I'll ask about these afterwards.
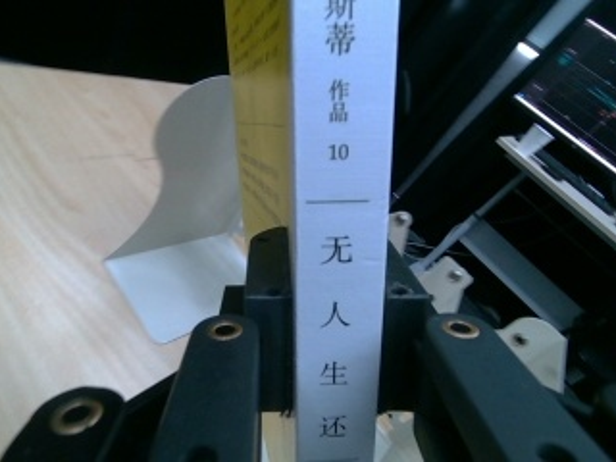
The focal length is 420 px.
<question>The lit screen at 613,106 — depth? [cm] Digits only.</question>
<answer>167</answer>
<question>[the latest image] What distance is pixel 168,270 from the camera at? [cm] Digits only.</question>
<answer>35</answer>
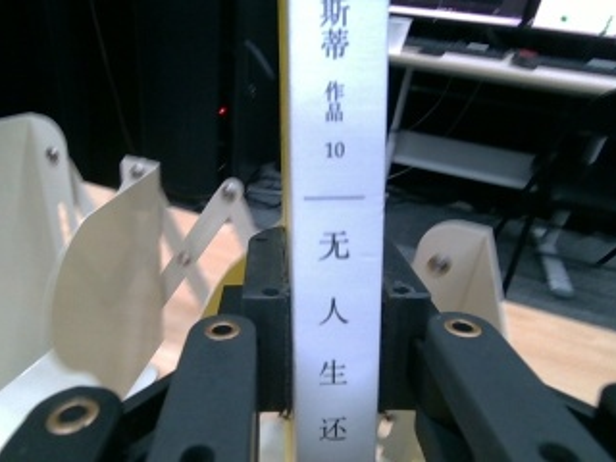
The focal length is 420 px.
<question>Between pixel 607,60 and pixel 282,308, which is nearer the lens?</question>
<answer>pixel 282,308</answer>
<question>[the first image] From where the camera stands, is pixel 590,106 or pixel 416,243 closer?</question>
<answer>pixel 590,106</answer>
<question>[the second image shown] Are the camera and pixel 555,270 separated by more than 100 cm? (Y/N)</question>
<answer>Y</answer>
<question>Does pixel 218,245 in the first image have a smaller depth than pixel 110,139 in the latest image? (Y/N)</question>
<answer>Y</answer>
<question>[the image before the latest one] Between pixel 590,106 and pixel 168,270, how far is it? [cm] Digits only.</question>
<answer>190</answer>
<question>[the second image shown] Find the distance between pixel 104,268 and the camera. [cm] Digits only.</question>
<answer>21</answer>
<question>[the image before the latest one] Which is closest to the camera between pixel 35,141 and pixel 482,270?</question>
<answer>pixel 35,141</answer>
